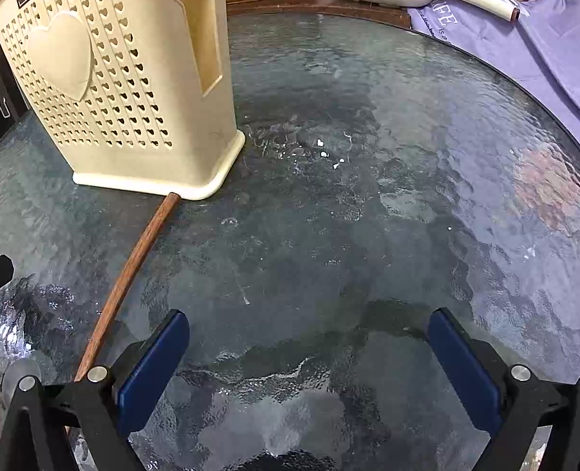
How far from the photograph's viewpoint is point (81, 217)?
0.161 metres

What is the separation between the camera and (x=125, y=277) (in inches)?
5.00

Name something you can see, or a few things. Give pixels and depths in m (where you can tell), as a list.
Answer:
- brown wooden stick (131, 272): 0.129 m
- round glass table (356, 229)
- cream utensil holder (126, 76): 0.099 m

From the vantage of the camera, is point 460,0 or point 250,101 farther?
point 460,0

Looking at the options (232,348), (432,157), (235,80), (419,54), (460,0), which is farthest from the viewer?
(460,0)

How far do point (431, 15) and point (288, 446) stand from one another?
707 millimetres

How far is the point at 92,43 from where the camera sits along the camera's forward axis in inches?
3.27

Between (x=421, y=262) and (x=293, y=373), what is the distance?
78 millimetres

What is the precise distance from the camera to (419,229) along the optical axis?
0.142 metres

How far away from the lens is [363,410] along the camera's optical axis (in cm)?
9.5

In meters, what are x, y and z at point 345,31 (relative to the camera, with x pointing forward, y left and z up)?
(0.343, -0.075, 0.292)

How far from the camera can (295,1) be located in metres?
0.485

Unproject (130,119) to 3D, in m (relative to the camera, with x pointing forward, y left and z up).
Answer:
(0.121, 0.079, 0.056)

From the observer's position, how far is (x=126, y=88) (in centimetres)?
10.4

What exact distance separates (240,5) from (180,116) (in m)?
0.597

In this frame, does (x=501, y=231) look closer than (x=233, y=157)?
Yes

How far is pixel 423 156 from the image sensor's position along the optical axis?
0.574 feet

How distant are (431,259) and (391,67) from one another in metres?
0.233
